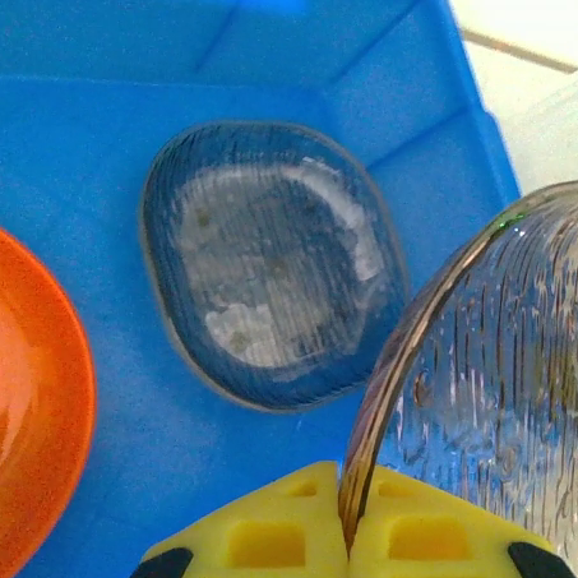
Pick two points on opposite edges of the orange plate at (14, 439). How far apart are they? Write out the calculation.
Real size ≈ 11.2 cm
Opposite edges: (14, 239), (14, 574)
Size in pixels = 574 - 239 = 335 px
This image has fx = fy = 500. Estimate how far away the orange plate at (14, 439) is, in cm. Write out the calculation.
Distance from the camera = focal length · real size / size in pixels = 500 · 11.2 / 335 = 16.7 cm
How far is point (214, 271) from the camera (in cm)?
22.7
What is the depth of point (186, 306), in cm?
21.2
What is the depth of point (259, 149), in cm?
24.4
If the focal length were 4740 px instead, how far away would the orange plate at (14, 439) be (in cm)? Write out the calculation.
Distance from the camera = focal length · real size / size in pixels = 4740 · 11.2 / 335 = 158.5 cm
